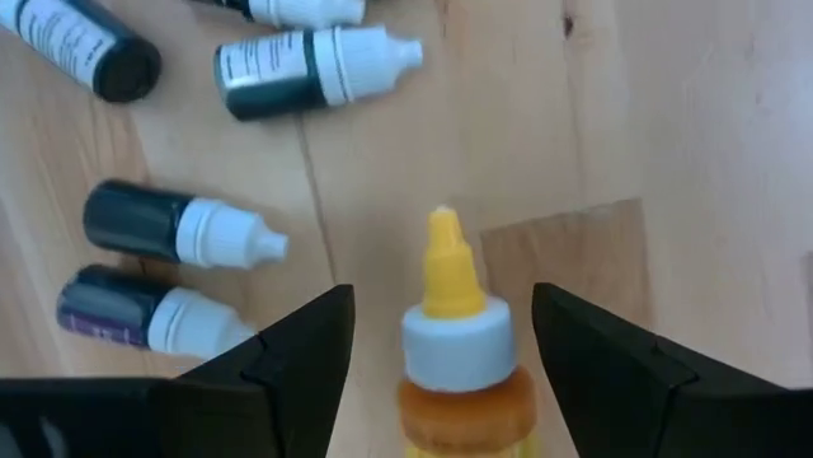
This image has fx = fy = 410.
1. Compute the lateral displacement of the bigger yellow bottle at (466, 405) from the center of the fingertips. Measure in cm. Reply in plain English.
0.3 centimeters right.
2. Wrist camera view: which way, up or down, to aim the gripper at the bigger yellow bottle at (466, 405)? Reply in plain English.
Go down.
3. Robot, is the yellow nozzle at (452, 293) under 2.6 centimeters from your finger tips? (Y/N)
Y
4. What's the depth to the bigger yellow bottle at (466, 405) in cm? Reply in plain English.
That's 9.2 centimeters.
